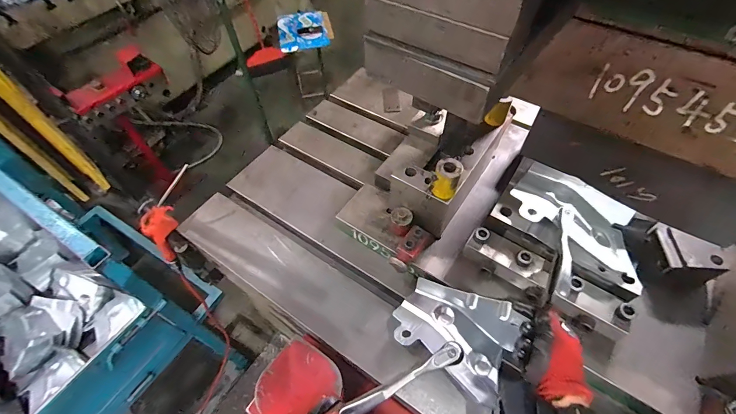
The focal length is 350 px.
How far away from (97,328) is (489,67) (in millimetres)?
1019

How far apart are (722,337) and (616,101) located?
45.3 cm

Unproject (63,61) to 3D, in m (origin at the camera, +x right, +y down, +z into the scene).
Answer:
(-1.121, -0.535, 1.271)

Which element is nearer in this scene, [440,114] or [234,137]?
[440,114]

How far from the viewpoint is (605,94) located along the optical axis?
0.953 feet

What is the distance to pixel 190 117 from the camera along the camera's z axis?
6.363 feet

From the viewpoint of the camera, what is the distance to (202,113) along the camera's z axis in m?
1.989

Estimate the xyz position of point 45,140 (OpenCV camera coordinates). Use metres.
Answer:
(-0.446, -0.092, 0.477)

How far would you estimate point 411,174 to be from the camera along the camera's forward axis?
1.934 feet

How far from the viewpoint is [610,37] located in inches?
10.36

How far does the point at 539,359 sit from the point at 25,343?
3.484 ft

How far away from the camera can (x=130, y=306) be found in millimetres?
849

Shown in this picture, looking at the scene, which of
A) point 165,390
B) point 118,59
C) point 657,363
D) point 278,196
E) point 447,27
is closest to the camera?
point 447,27

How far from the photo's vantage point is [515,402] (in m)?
0.377

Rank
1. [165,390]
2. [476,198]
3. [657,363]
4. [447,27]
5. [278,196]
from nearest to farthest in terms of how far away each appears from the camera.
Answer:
[447,27], [657,363], [476,198], [278,196], [165,390]

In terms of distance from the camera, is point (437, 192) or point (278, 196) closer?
point (437, 192)

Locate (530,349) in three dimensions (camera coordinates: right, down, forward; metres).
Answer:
(0.205, 0.180, 0.436)

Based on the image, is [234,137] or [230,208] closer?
[230,208]

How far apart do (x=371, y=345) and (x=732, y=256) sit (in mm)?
623

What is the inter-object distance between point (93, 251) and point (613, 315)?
34.26 inches

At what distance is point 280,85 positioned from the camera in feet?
6.985

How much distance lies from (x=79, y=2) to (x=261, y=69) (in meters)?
0.881

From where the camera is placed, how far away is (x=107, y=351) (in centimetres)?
70.2
